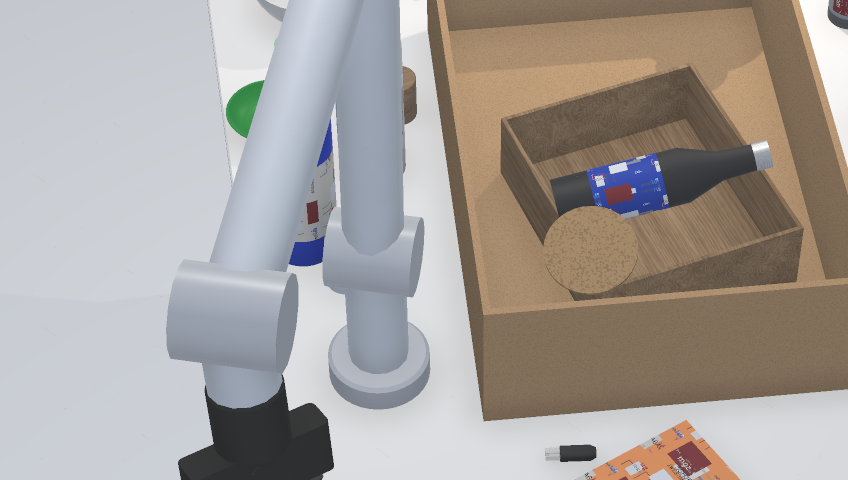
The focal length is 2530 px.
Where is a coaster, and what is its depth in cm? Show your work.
Pixel: (590, 250)
Endpoints: (543, 250), (637, 250)
Apparent size = 637 − 543 = 94 px
Actual size ≈ 9.7 cm
Depth = focal length × actual size / apparent size = 2530 × 9.7 / 94 = 261.1 cm
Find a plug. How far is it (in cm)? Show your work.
Pixel: (571, 453)
Endpoints: (545, 453), (596, 453)
Apparent size = 596 − 545 = 51 px
Actual size ≈ 5.2 cm
Depth = focal length × actual size / apparent size = 2530 × 5.2 / 51 = 258.0 cm
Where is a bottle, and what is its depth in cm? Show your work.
Pixel: (657, 179)
Endpoints: (556, 207), (770, 153)
Apparent size = √((770 − 556)² + (207 − 153)²) = 221 px
Actual size ≈ 23.2 cm
Depth = focal length × actual size / apparent size = 2530 × 23.2 / 221 = 265.6 cm
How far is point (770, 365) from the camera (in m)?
2.614
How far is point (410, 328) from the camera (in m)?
2.678
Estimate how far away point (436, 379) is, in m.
2.676
